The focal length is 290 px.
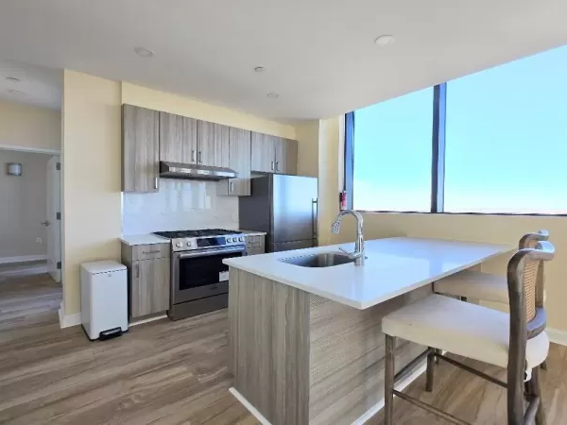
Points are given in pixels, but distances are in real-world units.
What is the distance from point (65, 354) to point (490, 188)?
4.16 meters

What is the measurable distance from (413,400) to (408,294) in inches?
28.9

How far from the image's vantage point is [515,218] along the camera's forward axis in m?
2.70

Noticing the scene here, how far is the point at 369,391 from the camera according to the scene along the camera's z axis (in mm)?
1667

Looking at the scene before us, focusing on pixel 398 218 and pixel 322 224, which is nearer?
pixel 398 218

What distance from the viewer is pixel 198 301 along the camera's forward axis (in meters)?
3.13

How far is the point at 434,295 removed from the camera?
1.69 meters

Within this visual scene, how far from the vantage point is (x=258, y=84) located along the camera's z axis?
3.06m

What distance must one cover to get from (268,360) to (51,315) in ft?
9.27

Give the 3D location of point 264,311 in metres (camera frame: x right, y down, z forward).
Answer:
(-0.11, 0.54, 1.57)

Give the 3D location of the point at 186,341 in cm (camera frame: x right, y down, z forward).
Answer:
(-86, 113, 253)

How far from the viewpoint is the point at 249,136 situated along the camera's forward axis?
13.0 ft

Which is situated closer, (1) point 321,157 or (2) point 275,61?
(2) point 275,61

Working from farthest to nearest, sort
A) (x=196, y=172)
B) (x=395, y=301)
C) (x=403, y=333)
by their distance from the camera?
(x=196, y=172) → (x=395, y=301) → (x=403, y=333)

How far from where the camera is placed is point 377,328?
175 cm

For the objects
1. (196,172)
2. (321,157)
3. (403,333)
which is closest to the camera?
(403,333)

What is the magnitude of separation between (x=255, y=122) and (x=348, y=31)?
2.30 m

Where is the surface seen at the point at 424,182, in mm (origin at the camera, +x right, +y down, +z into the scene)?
(1687, -357, 3519)

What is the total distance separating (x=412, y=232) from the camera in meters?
3.43

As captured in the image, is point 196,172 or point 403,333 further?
point 196,172

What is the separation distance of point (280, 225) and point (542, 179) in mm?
2691

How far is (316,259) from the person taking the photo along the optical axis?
2.02 metres

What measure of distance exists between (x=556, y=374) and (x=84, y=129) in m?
4.42
